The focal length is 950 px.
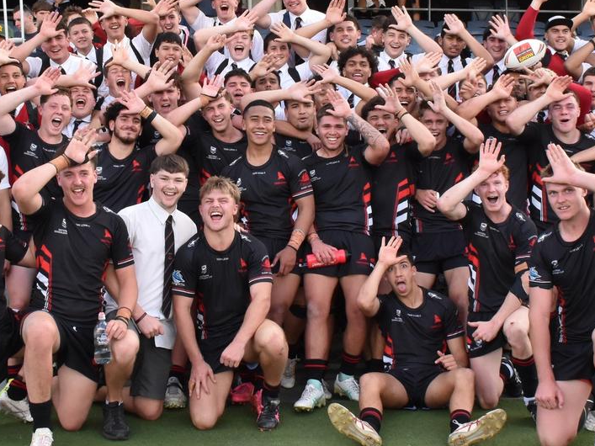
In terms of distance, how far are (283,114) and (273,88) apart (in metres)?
0.34

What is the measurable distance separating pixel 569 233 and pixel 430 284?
5.39ft

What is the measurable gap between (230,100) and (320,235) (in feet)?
4.56

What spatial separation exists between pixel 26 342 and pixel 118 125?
6.07 feet

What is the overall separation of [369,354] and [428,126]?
183 centimetres

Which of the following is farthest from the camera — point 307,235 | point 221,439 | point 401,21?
point 401,21

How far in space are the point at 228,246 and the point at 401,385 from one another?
1.51 m

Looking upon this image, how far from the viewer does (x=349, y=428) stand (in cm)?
568

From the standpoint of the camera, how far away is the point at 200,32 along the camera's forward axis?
338 inches

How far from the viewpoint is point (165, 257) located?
6.54 meters

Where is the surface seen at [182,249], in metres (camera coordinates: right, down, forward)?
(-0.78, 0.18, 6.43)

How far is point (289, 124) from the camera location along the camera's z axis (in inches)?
306

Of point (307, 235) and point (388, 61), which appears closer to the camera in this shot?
point (307, 235)

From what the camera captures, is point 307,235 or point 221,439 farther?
point 307,235

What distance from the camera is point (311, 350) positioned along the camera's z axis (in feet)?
22.5

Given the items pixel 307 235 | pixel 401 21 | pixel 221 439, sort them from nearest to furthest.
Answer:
pixel 221 439 < pixel 307 235 < pixel 401 21

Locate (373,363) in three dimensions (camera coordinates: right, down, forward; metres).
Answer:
(0.55, 1.02, 6.89)

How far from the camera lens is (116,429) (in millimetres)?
6039

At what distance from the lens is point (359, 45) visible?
30.3ft

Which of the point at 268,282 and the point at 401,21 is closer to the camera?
the point at 268,282

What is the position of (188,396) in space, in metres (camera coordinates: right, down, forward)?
(-0.79, 1.26, 6.86)

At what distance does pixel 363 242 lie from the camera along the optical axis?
708 centimetres

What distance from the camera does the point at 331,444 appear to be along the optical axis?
5.89 m
